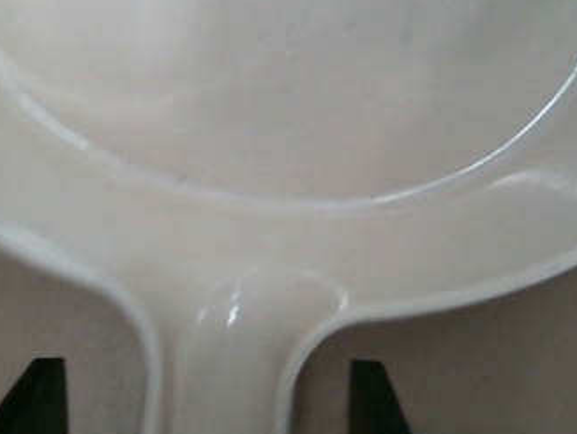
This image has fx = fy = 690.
Estimate depth: the spot at pixel x=53, y=73. [cm] Roughly is fine. Roughly 18 cm
What depth does the camera see the spot at pixel x=369, y=242 at? [cm] Roughly is fine. Roughly 17 cm
Estimate how far the spot at pixel x=64, y=253 lies from the spot at pixel x=154, y=187 in the physical scene. [cm] Roughly is fine. Roughly 4 cm
Determine whether the spot at pixel x=64, y=253 or the spot at pixel x=313, y=6 is closer to the camera. The spot at pixel x=64, y=253
Tell me the distance from the camera to the spot at pixel x=154, y=187. [cm] Roughly is fine. Roughly 18 cm
